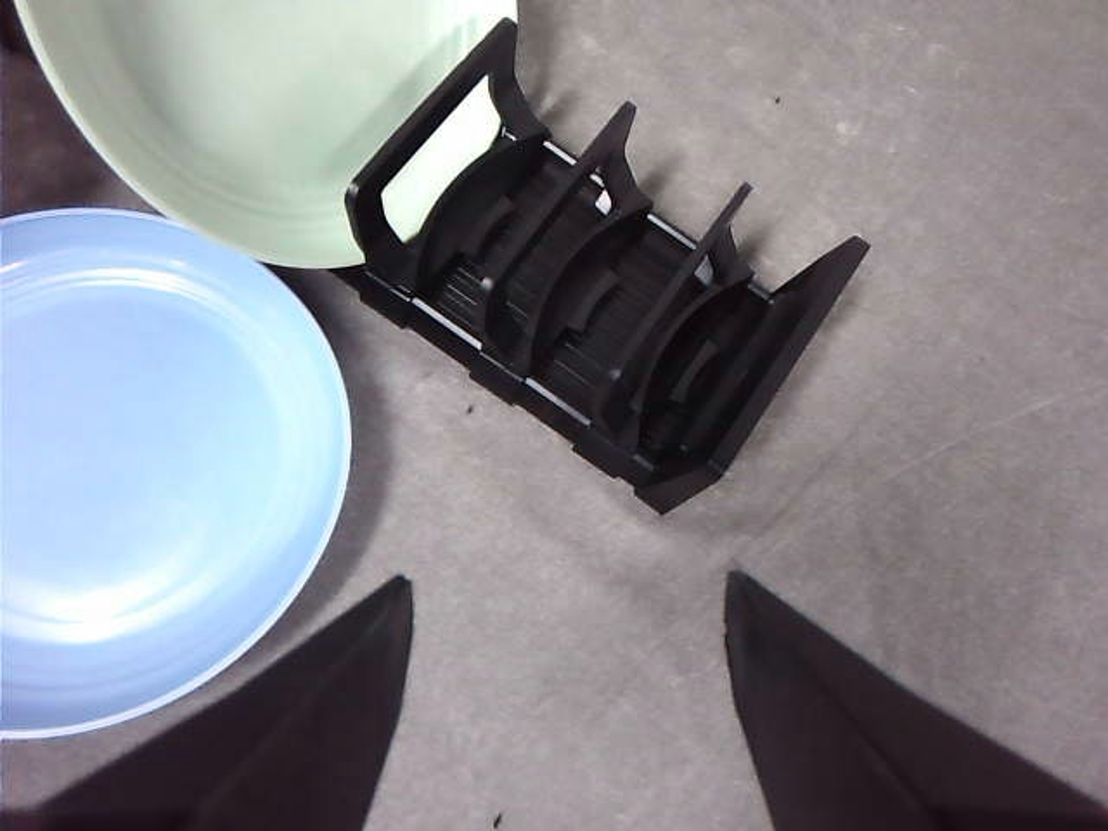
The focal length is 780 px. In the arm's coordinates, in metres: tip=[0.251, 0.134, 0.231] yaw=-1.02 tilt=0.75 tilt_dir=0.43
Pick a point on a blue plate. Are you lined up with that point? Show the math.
Blue plate: at (175, 450)
Where the gripper would land if lowered vertically: (507, 672)
Error right in the picture: about -0.137 m
Error up in the picture: about 0.082 m
Picture right, in the arm's axes = (cos(yaw), sin(yaw)) = (cos(-1.02), sin(-1.02)) = (0.523, -0.852)
Picture up, in the arm's axes = (-sin(yaw), cos(yaw)) = (0.852, 0.523)
Move = error right * picture right + error up * picture up = -0.137 * (0.523, -0.852) + 0.082 * (0.852, 0.523) = (-0.002, 0.160) m
New position = tip + move = (0.251, 0.134) + (-0.002, 0.160) = (0.249, 0.294) m
Distance to move = sqrt((-0.002)^2 + 0.160^2) = 0.160 m
Lined up (within 0.02 m)? 0.160 >= 0.02, so no
